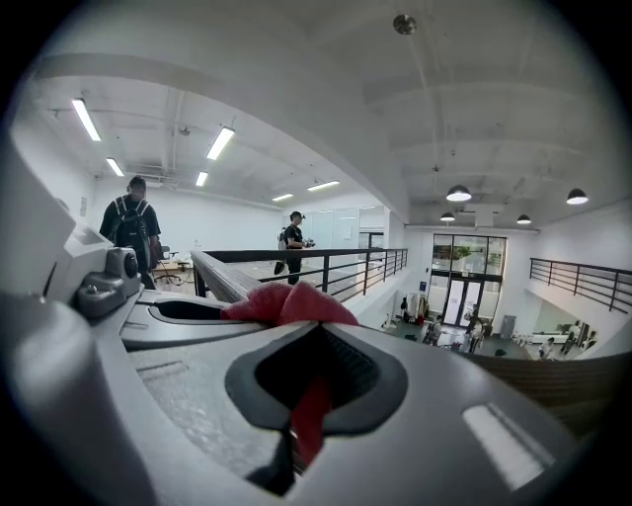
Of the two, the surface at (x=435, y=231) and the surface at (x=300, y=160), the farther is the surface at (x=435, y=231).
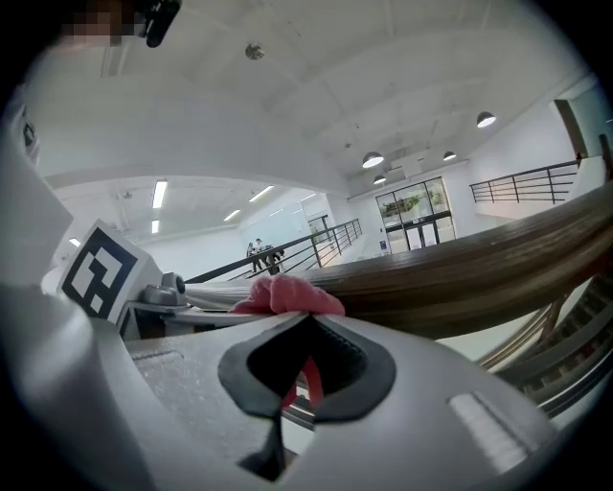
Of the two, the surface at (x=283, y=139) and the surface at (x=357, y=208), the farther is the surface at (x=357, y=208).
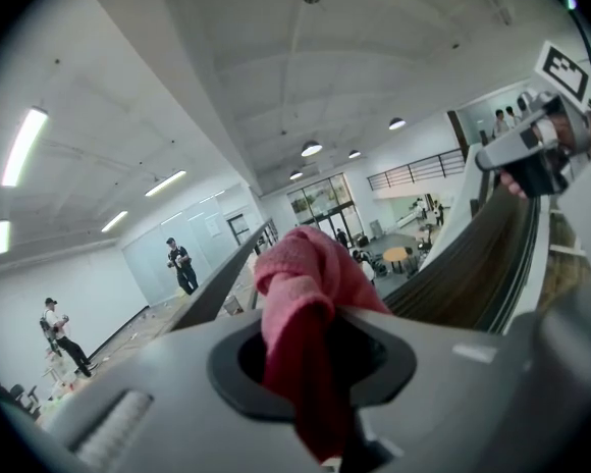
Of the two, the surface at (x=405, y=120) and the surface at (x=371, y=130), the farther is the surface at (x=371, y=130).
